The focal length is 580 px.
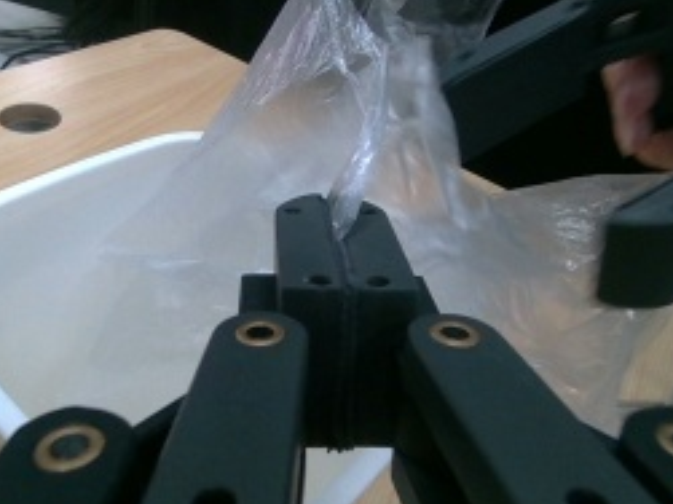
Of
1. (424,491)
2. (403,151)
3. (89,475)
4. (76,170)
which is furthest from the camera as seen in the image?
(76,170)

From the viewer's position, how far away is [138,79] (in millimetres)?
555

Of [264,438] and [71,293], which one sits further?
[71,293]

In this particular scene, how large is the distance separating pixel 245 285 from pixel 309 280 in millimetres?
15

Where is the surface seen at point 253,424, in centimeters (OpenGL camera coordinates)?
(-0.9, -1.8, -6.0)

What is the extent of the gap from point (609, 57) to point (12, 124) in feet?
1.467

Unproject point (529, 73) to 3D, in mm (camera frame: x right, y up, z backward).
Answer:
(52, 48, -163)

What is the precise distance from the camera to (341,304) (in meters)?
0.086

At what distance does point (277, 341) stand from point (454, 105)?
4.16 inches

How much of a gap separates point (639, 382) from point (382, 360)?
36.5 cm

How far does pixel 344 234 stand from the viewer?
109 mm

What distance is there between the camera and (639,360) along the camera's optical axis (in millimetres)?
407

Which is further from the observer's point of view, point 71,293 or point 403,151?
point 71,293

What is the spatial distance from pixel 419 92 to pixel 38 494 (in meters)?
0.126

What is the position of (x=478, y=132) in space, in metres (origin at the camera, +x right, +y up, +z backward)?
(0.040, 0.034, -0.169)

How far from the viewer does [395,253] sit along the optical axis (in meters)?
0.100

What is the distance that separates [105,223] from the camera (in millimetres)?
190

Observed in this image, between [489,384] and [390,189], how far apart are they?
85 mm

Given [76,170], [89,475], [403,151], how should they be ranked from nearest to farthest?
[89,475], [403,151], [76,170]

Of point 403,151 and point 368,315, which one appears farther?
point 403,151

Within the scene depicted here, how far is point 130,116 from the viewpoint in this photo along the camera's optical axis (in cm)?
49.9

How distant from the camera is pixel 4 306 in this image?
16.5cm

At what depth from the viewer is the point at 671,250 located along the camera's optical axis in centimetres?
10.9
